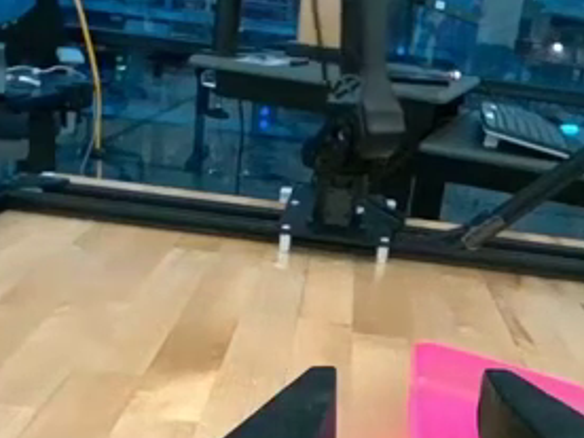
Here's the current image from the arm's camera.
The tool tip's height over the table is 19.2 cm.
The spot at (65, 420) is 0.0 cm above the table.
